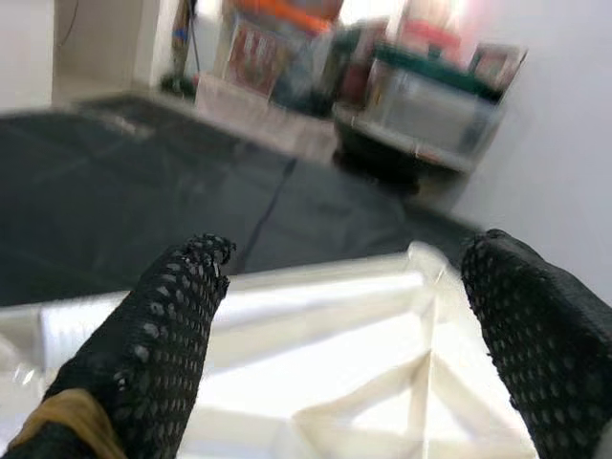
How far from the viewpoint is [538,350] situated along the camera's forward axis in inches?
2.75

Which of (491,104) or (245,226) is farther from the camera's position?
(491,104)

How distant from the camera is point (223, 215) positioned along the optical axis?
0.485 m

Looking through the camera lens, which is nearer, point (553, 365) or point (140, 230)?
point (553, 365)

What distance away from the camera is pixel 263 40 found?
119.4cm

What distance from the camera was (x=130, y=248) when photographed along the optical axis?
0.367m

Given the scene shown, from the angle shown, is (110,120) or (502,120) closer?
(110,120)

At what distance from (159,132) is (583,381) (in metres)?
0.694

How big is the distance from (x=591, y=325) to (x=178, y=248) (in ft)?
0.255

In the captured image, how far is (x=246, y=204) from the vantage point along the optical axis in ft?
1.755

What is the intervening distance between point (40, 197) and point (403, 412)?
389 millimetres

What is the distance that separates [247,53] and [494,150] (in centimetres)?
79.0

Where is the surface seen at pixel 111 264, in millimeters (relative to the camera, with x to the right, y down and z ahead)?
(-171, 34, 338)

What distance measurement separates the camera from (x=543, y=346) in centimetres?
6.9

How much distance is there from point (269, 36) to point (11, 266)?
108.7cm

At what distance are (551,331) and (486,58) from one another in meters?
1.148

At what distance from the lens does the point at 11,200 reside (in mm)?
366

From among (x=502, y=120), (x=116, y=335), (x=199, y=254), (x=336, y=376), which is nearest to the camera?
(x=116, y=335)

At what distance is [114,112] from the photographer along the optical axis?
2.188 feet

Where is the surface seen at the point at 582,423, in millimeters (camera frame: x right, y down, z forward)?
(43, 31, 60)

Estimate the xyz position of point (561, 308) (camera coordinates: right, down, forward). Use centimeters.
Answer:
(4.3, 1.4, 6.6)

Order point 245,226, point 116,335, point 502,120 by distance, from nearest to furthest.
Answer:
point 116,335 < point 245,226 < point 502,120

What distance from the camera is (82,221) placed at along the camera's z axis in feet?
1.236
